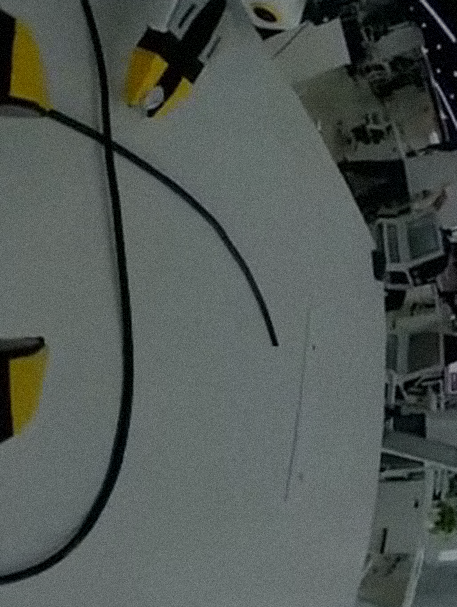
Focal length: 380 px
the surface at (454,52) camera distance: 3.99 m.
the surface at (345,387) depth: 0.69 m.
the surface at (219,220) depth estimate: 0.39 m.
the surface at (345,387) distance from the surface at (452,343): 2.14 m.
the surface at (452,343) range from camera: 2.33 m.
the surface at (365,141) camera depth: 4.15 m.
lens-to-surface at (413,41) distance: 4.14 m.
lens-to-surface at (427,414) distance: 2.30 m.
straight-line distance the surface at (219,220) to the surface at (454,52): 6.19 m.
